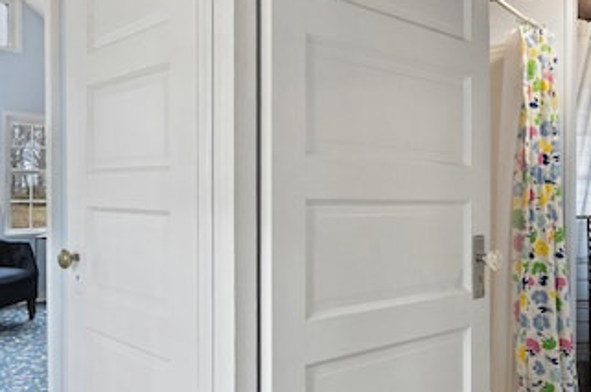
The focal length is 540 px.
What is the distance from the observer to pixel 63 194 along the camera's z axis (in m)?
1.67

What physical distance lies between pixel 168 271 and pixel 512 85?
1758 millimetres

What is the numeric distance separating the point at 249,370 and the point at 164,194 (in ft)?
1.43

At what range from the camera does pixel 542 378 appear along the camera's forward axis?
2.28 meters

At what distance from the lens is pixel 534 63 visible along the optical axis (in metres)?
2.32

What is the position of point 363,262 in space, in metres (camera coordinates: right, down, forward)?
(0.15, 0.15, 1.25)

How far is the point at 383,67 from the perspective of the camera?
4.27ft

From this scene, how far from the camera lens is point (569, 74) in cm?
254

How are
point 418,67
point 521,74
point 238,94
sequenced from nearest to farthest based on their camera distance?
point 238,94 < point 418,67 < point 521,74

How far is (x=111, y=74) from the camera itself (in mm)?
1398

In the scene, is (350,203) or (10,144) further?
(10,144)

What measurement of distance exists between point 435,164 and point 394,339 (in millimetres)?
461

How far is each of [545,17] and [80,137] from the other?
7.41 ft

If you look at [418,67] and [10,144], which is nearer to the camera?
[418,67]

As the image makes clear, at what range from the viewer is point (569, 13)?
2616 mm

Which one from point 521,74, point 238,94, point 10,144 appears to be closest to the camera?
point 238,94

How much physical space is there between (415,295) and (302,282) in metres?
0.38

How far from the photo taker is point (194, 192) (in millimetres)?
1137

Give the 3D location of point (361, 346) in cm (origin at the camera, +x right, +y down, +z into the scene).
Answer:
(15, 35, 123)

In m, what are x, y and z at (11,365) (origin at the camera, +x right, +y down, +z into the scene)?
(-1.85, 1.11, 3.38)

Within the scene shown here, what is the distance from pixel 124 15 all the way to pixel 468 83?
3.14ft

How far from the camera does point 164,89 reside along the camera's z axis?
1238mm

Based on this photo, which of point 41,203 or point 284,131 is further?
point 41,203
